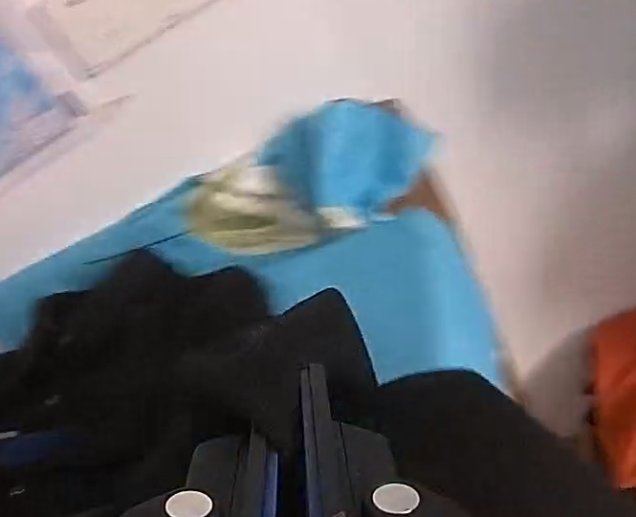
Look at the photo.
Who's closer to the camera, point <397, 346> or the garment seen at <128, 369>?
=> point <397, 346>
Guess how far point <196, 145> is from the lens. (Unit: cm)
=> 47.3
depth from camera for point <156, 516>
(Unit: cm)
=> 7.0
